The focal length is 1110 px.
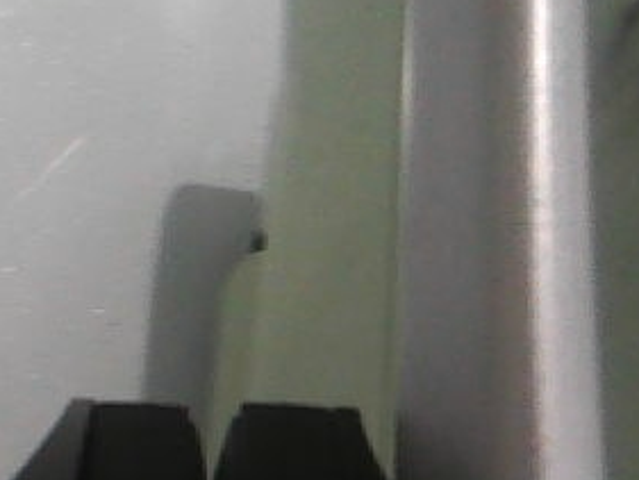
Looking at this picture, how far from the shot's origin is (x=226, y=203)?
362 mm

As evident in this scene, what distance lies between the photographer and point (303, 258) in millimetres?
205

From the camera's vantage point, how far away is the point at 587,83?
112mm

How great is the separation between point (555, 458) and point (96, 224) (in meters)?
0.26

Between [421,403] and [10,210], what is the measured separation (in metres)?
0.24

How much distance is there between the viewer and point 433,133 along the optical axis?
11.9cm

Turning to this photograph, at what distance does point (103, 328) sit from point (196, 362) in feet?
0.10

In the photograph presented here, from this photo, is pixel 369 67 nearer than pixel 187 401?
Yes

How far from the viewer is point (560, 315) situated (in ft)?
0.34

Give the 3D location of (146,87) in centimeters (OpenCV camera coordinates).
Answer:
(-5.6, -5.0, 35.9)

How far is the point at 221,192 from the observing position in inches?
14.29

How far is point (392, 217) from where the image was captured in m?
0.18

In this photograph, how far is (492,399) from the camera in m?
0.10

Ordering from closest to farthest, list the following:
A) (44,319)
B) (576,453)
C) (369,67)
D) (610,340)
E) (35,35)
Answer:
(576,453)
(610,340)
(369,67)
(44,319)
(35,35)

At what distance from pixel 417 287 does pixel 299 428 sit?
0.02m

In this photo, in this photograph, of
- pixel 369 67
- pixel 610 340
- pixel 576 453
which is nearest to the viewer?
pixel 576 453

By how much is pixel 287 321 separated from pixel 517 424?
0.11 metres

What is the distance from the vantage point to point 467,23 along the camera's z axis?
0.12 meters

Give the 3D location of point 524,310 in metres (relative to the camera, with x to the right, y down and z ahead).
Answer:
(0.018, 0.006, 0.103)

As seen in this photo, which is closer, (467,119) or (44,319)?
(467,119)

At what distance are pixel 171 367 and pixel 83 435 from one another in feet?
0.77

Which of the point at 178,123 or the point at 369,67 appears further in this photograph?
the point at 178,123

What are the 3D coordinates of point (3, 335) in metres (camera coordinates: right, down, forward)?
(-0.091, 0.028, 0.314)
